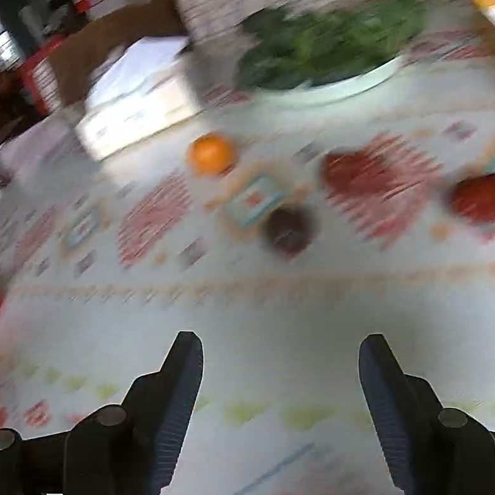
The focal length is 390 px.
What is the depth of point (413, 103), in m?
0.279
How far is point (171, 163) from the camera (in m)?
0.349
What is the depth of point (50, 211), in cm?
39.4
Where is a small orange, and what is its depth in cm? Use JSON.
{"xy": [212, 154], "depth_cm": 28.5}
